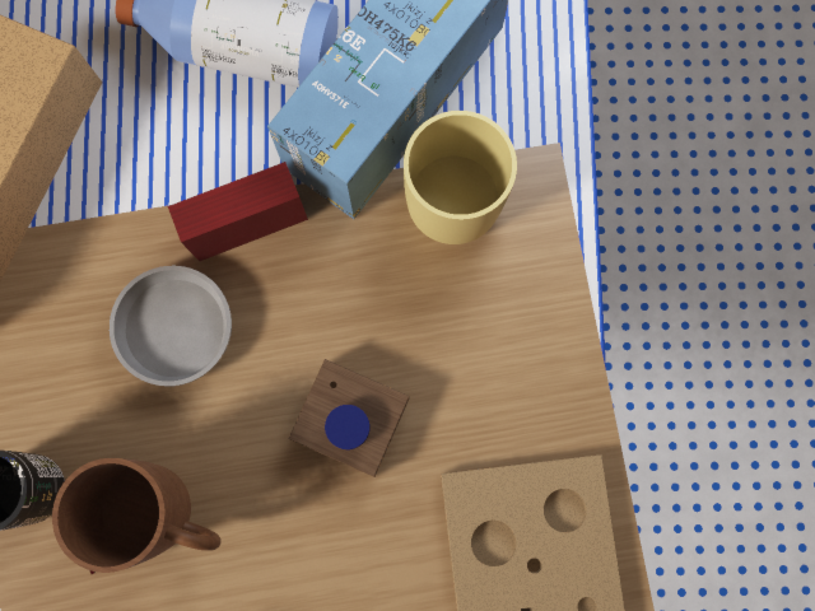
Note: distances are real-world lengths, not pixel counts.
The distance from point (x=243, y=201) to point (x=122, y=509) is 250 mm.
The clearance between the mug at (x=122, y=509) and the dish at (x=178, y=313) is 58 mm.
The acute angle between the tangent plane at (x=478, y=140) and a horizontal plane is 89°.
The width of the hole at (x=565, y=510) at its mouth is 32 mm.
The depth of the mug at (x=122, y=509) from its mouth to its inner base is 91 mm.
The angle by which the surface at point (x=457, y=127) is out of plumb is 1°.
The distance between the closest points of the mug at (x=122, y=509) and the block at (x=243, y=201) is 158 mm.
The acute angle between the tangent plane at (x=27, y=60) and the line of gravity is 90°.
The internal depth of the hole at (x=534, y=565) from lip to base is 8 mm.
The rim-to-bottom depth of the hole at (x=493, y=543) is 8 mm.
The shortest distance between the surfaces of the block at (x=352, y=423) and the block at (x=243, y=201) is 113 mm.
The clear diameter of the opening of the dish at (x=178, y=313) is 86 mm.
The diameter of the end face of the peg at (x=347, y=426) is 33 mm.
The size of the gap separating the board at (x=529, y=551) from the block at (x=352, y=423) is 45 mm.
